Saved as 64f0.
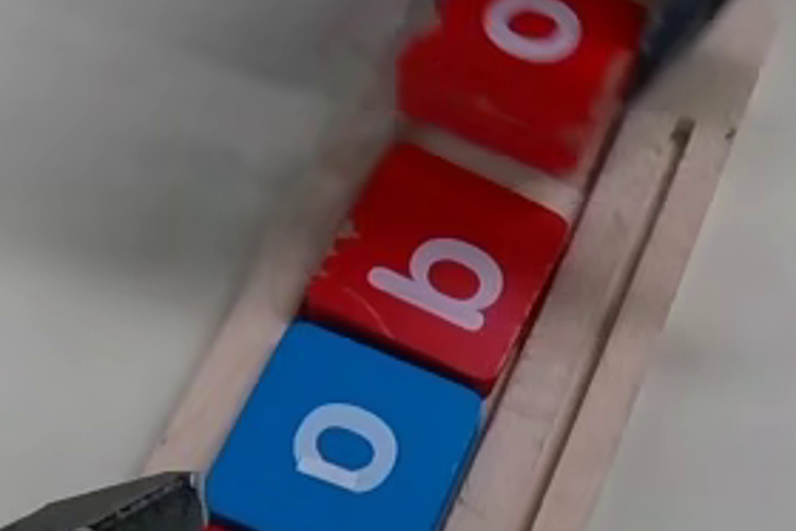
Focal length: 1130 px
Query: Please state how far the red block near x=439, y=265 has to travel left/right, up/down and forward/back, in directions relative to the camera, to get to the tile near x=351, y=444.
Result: 0.012 metres left / 0.026 metres down / 0.012 metres back.
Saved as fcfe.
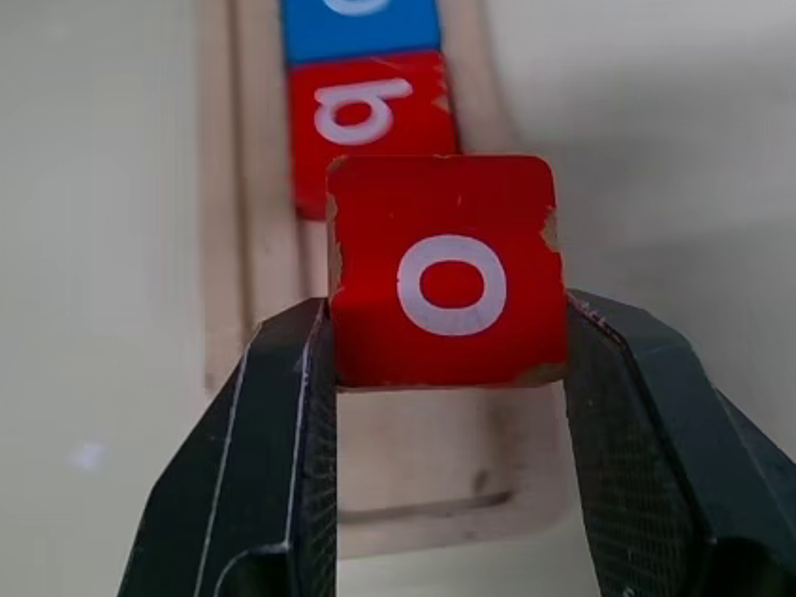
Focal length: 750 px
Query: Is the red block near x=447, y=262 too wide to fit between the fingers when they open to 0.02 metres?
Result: Yes.
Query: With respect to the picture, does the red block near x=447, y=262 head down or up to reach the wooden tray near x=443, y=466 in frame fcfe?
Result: Down.
